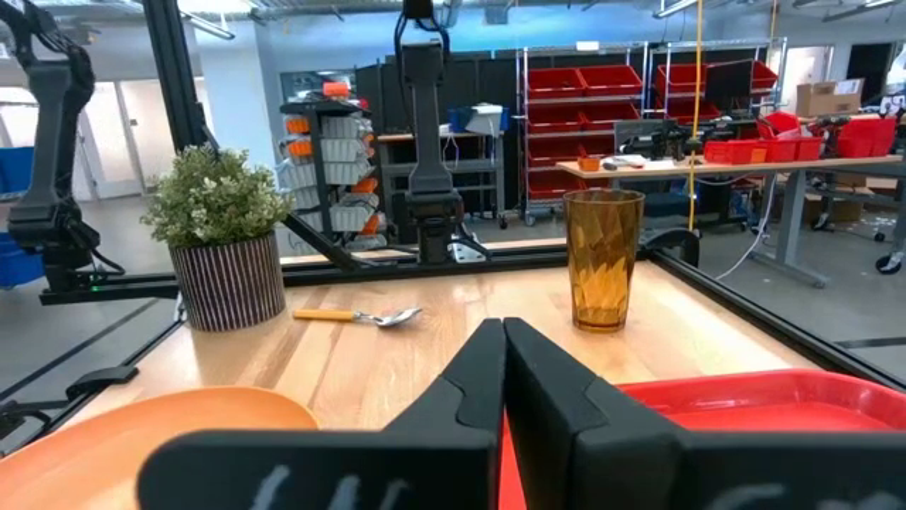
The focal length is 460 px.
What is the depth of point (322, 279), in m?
0.743
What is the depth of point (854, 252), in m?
3.208
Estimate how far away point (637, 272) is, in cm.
70.6
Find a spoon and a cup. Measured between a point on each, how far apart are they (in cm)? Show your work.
Spoon: pixel (344, 316), depth ≈ 60.2 cm
Cup: pixel (602, 211), depth ≈ 49.3 cm
Difference across the image ≈ 33.1 cm
Depth difference = 60.2 - 49.3 = 10.9 cm
Distance = √(difference across the image² + depth difference²) = √(33.1² + 10.9²) = 34.8 cm
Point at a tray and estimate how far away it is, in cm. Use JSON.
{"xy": [779, 401], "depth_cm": 38.0}
